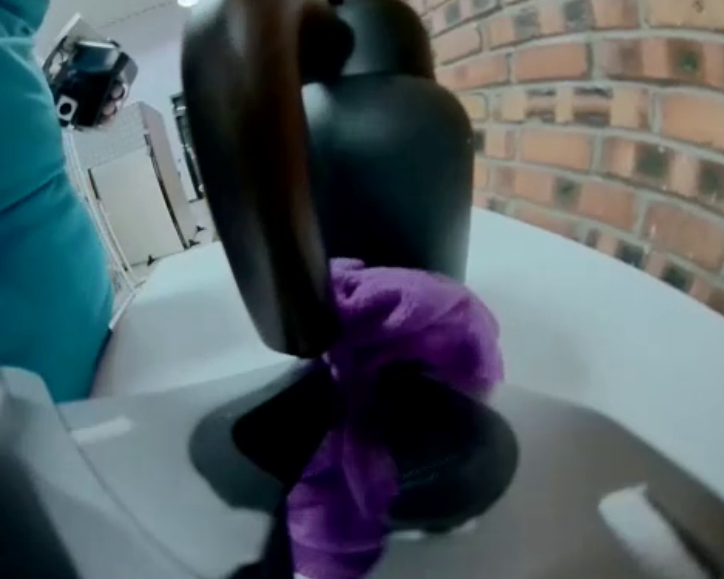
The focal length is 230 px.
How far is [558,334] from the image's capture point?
0.164 meters

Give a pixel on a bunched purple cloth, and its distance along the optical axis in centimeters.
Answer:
(406,335), 10.6 centimeters

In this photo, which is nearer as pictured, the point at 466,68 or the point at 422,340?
the point at 422,340

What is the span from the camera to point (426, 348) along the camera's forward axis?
10.8 centimetres

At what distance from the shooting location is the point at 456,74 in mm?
292

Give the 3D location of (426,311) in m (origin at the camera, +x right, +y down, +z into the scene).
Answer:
(0.029, 0.010, 0.104)

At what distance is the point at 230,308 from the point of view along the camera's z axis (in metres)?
0.239

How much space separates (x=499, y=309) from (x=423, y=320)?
5.45 inches

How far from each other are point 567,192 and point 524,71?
0.181 meters

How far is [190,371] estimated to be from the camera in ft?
0.554

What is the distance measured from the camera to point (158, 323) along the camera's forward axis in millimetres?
226

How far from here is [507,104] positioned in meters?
0.250

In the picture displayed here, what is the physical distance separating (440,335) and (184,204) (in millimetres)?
3647

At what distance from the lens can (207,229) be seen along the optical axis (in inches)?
118.60

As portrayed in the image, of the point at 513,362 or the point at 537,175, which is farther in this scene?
the point at 537,175

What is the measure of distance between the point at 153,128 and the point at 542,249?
10.952 ft

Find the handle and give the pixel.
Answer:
(250, 156)

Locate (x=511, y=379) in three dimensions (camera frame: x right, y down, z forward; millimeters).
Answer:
(102, 65, 145)

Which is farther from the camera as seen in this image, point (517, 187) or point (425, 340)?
point (517, 187)
